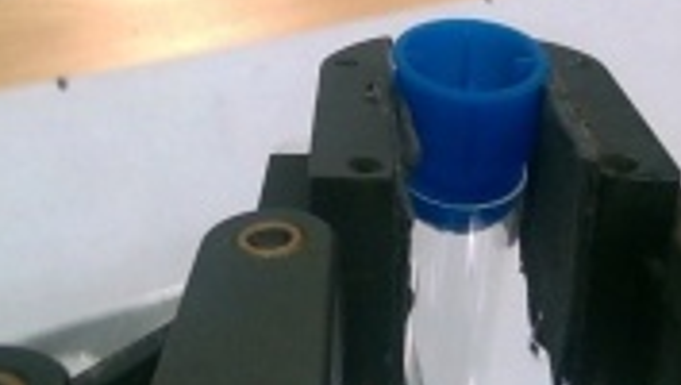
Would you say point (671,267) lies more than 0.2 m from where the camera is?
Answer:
Nope
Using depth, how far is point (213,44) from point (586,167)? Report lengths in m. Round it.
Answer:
Approx. 0.32 m
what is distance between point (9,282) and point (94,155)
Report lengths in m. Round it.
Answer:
Approx. 0.06 m
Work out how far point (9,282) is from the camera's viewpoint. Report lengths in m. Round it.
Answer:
Approx. 0.26 m
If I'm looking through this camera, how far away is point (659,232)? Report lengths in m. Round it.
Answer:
Approx. 0.08 m
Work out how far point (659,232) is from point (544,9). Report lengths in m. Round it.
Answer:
Approx. 0.34 m
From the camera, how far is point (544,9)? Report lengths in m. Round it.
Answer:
Approx. 0.39 m
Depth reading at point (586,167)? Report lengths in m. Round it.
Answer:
Approx. 0.08 m
